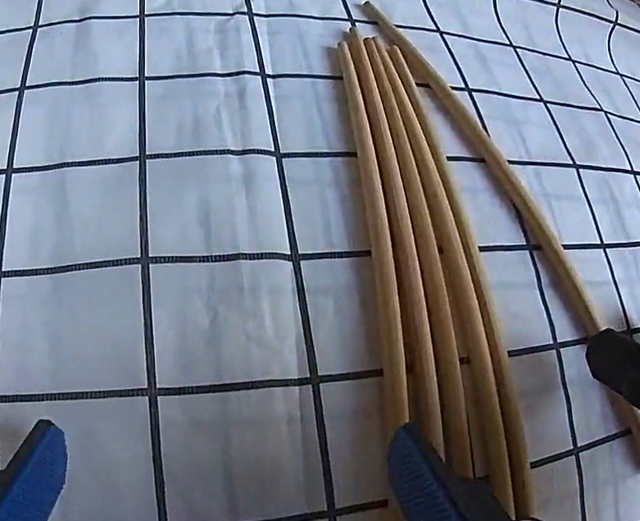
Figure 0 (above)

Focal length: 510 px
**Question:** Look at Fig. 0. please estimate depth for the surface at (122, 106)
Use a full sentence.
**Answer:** The surface at (122, 106) is at a depth of 16.6 centimetres.

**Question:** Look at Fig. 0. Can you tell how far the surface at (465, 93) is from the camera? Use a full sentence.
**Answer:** The camera is separated from the surface at (465, 93) by 21.3 centimetres.

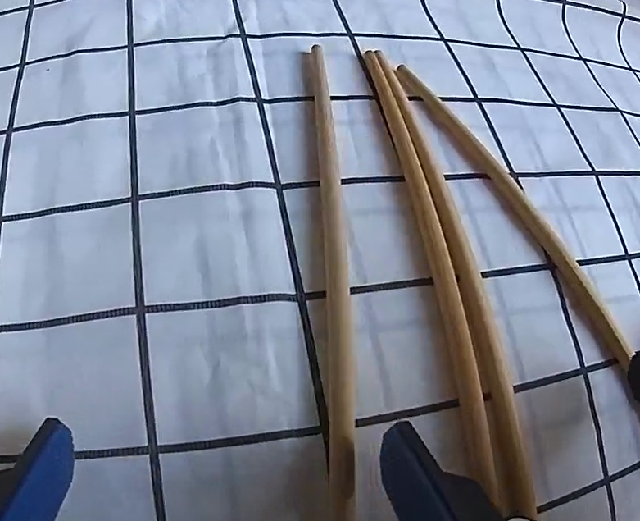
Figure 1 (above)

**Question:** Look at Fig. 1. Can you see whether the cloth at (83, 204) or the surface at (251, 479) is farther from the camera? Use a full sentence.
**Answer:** Between the cloth at (83, 204) and the surface at (251, 479), the more distant from the lens is the cloth at (83, 204).

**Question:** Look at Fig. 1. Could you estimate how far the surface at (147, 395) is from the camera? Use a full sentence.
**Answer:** From the lens, the surface at (147, 395) is about 12.4 centimetres away.

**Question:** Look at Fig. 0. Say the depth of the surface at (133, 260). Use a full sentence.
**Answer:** Looking through the camera, the surface at (133, 260) is about 14.2 centimetres away.

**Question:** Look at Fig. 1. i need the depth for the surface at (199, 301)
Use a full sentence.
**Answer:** Along the camera's viewing axis, the surface at (199, 301) is 13.9 centimetres out.

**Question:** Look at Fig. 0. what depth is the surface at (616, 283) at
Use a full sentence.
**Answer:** The photo places the surface at (616, 283) at a depth of 19.2 centimetres.

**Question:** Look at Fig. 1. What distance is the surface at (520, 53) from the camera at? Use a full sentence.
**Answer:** The photo places the surface at (520, 53) at a depth of 22.8 centimetres.

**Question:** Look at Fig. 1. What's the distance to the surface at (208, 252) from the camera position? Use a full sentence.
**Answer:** Looking through the camera, the surface at (208, 252) is about 14.7 centimetres away.

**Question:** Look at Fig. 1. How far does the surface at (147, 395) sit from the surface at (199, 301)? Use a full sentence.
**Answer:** The segment joining the surface at (199, 301) and the surface at (147, 395) has a length of 3.1 centimetres.

